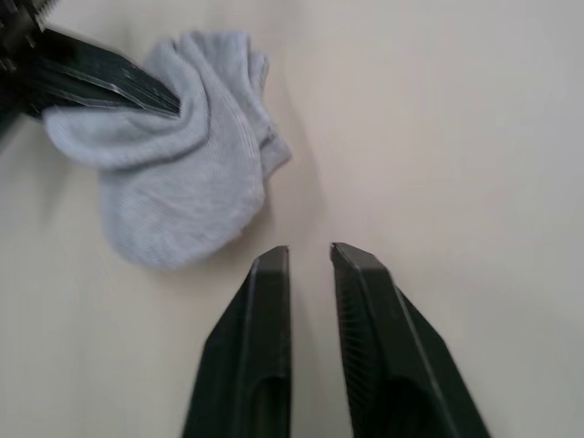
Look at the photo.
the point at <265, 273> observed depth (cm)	7.6
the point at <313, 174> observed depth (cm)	14.5
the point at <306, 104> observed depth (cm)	16.5
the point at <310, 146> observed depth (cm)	15.3
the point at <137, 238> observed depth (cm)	13.1
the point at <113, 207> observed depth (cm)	13.6
